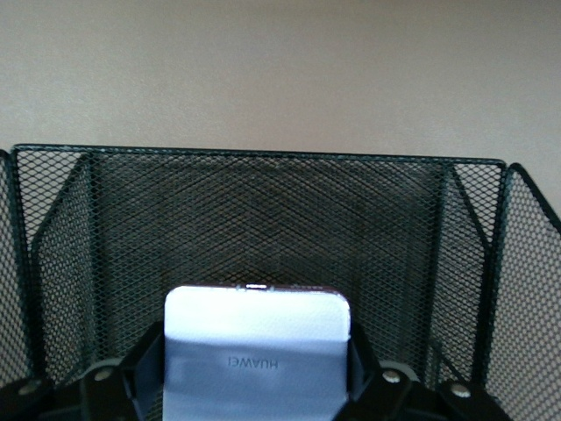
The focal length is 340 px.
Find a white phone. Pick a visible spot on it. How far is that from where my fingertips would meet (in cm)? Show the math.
Where the fingertips would meet: pixel (260, 335), depth ≈ 16.4 cm
White phone: pixel (256, 353), depth ≈ 12.6 cm
Forward = object depth − fingertip depth = 12.6 − 16.4 = -3.8 cm
Right of the fingertips ≈ 0.1 cm
Down from the fingertips ≈ -0.7 cm
Straight-line distance = √(forward² + right² + down²) = √((-3.8)² + 0.1² + (-0.7)²) = 3.9 cm
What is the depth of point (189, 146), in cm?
22.5
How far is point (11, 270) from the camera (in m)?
0.155
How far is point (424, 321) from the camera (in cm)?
24.9
